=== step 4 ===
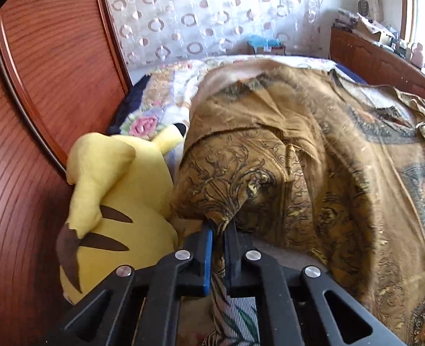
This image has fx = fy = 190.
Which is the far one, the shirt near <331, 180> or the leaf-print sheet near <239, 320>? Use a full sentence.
Of the shirt near <331, 180> and the leaf-print sheet near <239, 320>, the camera is farther from the shirt.

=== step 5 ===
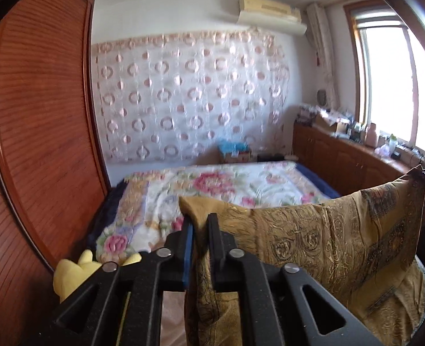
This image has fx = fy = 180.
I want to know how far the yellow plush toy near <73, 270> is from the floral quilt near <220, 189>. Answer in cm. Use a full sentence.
The vector from the yellow plush toy near <73, 270> to the floral quilt near <220, 189> has a length of 88 centimeters.

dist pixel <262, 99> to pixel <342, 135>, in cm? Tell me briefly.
Straight-line distance, pixel <262, 99> to pixel <342, 135>: 96 centimeters.

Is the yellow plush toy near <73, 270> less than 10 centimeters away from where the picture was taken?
No

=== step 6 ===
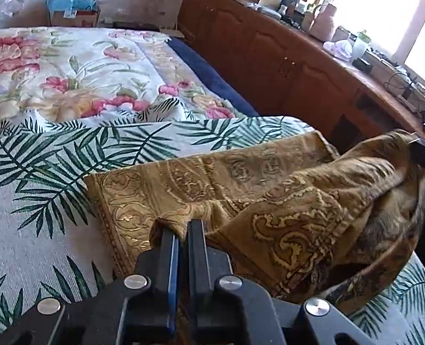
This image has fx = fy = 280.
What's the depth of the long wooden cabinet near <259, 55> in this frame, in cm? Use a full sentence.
The image puts the long wooden cabinet near <259, 55> at a depth of 143 centimeters.

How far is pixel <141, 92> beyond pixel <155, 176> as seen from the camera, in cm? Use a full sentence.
With pixel <155, 176> set to zero depth, pixel <141, 92> sits at 59 centimeters.

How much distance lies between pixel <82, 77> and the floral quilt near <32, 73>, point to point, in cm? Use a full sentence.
The vector from pixel <82, 77> to the floral quilt near <32, 73> has a length of 16 centimeters.

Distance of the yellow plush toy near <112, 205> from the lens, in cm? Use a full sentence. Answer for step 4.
The distance from the camera to the yellow plush toy near <112, 205> is 28 centimeters.

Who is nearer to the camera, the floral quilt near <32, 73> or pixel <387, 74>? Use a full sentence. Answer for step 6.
Comparing the floral quilt near <32, 73> with pixel <387, 74>, the nearer to the camera is the floral quilt near <32, 73>.

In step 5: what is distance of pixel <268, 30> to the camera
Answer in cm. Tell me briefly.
The camera's distance to pixel <268, 30> comes out to 150 centimeters.

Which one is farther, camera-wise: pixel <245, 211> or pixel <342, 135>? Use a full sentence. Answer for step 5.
Depth comparison of pixel <245, 211> and pixel <342, 135>: the farther is pixel <342, 135>.

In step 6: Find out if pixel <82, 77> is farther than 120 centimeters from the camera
No

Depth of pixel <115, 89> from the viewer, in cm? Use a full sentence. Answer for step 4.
From where the picture was taken, pixel <115, 89> is about 83 centimeters away.

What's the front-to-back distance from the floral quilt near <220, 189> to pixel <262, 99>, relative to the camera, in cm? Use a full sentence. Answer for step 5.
The front-to-back separation from the floral quilt near <220, 189> back to pixel <262, 99> is 76 centimeters.

